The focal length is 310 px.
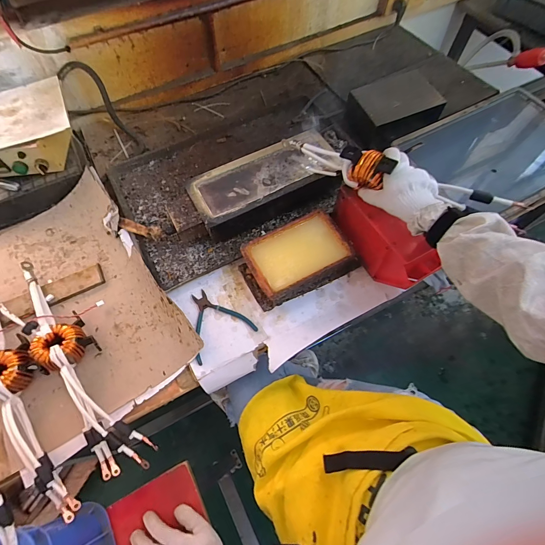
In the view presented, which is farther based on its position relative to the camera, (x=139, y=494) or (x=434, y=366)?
(x=434, y=366)

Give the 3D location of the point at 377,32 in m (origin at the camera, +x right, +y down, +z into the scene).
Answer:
(0.373, -0.852, 1.090)

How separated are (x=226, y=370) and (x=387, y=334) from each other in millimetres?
1141

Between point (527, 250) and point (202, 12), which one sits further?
point (202, 12)

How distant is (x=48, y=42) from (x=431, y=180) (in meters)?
0.917

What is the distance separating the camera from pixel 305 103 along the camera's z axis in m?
0.886

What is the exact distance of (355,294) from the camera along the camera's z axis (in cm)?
64.7

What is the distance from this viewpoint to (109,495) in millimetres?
1146

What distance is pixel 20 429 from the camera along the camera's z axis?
0.541m

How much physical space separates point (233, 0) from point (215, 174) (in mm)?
538

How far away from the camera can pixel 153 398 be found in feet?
1.935

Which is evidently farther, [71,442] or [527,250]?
[71,442]

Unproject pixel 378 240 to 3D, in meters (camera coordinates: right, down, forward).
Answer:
(0.204, -0.062, 0.597)

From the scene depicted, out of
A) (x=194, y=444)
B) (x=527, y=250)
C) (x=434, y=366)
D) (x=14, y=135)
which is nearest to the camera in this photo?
(x=527, y=250)

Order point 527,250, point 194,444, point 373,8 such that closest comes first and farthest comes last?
point 527,250 → point 373,8 → point 194,444

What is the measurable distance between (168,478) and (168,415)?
0.649 meters

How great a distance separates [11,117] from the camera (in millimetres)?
701

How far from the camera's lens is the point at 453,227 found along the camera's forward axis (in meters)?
0.448

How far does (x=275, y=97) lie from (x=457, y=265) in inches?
31.18

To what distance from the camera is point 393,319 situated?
1.539m

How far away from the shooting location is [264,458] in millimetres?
524

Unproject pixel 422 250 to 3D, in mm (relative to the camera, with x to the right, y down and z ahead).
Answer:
(269, -40, 556)

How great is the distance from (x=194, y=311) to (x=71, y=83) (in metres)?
0.725
